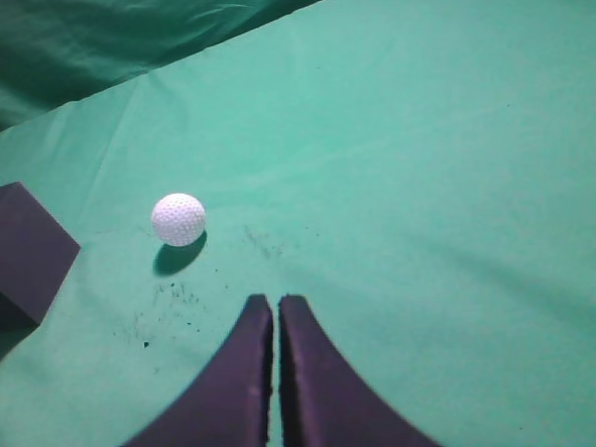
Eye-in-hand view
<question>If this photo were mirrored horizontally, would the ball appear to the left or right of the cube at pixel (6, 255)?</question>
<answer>left</answer>
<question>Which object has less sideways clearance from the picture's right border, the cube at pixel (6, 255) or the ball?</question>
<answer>the ball</answer>
